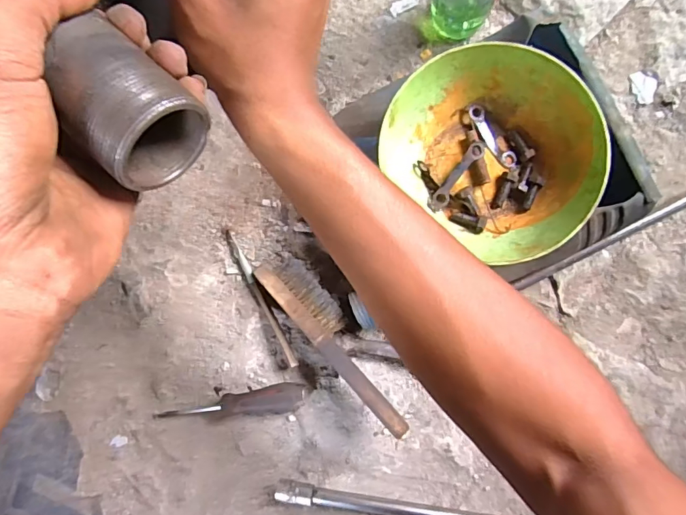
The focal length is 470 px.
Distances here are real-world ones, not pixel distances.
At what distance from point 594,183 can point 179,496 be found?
1.829ft

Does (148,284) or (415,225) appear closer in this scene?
(415,225)

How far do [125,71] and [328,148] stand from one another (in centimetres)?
10.1

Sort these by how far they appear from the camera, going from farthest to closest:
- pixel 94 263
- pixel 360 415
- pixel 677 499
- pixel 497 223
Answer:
1. pixel 360 415
2. pixel 497 223
3. pixel 677 499
4. pixel 94 263

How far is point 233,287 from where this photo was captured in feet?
1.84

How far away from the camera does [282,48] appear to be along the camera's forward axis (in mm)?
220

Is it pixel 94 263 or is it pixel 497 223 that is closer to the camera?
pixel 94 263

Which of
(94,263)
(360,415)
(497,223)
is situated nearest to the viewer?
(94,263)

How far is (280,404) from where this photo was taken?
52.1 cm

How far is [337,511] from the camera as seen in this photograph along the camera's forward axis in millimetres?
521

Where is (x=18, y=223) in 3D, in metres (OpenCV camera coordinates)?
(-0.098, -0.010, 0.146)

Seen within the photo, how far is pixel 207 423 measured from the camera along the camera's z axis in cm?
56.3

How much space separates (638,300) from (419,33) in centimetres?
38.5

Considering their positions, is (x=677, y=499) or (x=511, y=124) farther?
(x=511, y=124)

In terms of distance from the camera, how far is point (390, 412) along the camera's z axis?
0.46 m

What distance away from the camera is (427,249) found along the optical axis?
243 mm

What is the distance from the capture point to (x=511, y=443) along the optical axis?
0.802 feet

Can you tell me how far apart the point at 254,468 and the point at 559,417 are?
1.376 ft

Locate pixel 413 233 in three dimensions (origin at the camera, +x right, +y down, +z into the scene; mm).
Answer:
(37, -12, 242)

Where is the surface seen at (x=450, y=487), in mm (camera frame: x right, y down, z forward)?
(120, 253, 515)

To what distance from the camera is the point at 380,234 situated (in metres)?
0.24

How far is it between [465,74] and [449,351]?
0.30 metres

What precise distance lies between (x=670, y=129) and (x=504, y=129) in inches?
7.98
